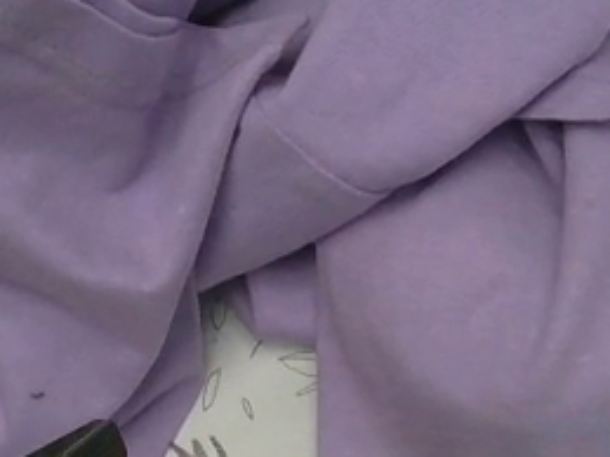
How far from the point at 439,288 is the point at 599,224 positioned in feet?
0.145

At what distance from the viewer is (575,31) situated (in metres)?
0.237

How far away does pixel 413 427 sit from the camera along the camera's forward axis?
0.242m

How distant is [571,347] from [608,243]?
29 mm

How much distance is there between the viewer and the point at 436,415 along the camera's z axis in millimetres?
236

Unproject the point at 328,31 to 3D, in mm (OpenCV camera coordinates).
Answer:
(7, -50, 243)

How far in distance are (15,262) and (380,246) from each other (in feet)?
0.308

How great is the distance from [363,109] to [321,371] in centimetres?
7.6

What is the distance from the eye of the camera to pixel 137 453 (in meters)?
0.280

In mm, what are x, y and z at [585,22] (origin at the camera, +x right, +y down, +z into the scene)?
(72, -53, 237)

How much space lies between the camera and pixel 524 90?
0.237m

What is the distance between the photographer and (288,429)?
0.272 meters

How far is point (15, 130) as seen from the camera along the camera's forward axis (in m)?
0.229

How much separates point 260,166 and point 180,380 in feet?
0.248

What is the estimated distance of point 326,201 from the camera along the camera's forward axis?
244 millimetres

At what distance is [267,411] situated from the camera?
0.904ft

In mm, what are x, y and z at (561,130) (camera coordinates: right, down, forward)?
(68, -26, 245)
